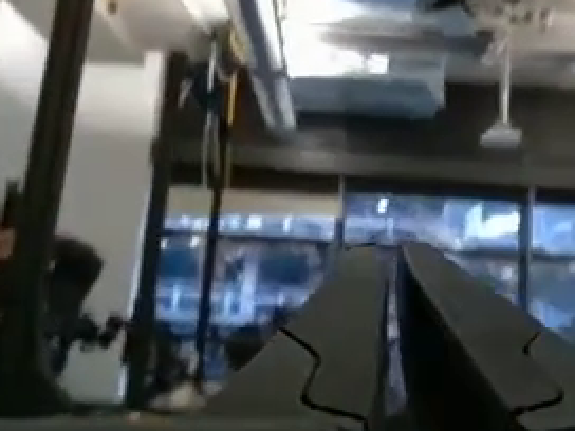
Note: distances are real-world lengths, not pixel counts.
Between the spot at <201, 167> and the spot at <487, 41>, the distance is 2046 mm.
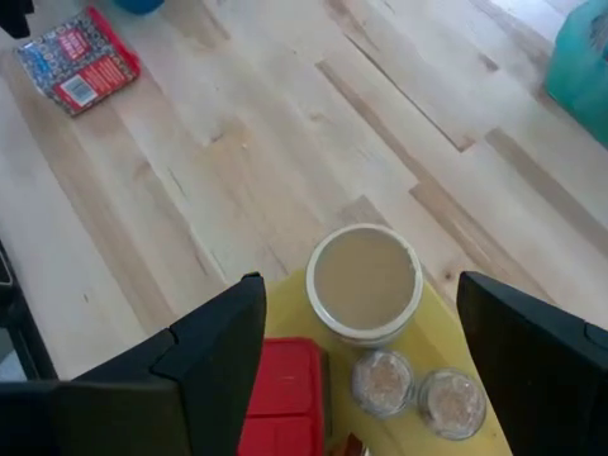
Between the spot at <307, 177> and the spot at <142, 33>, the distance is 245 mm.
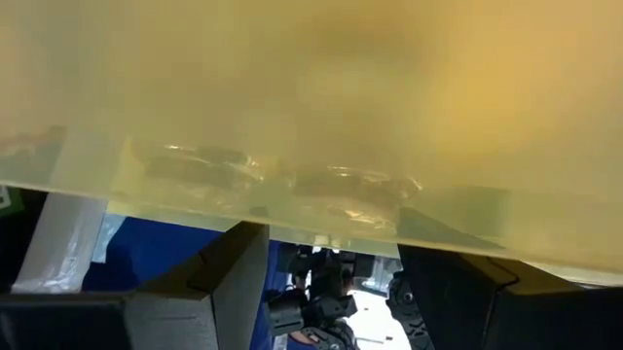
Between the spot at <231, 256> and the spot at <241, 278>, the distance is 6 mm.
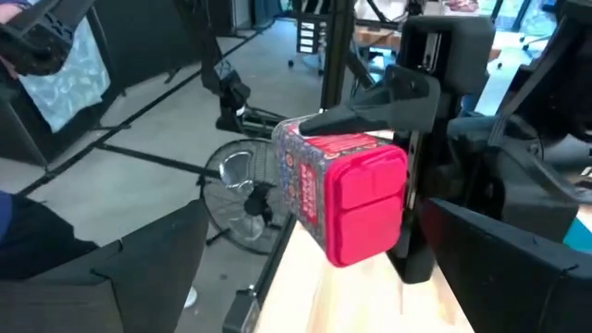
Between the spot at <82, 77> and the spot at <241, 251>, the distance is 1720 mm.
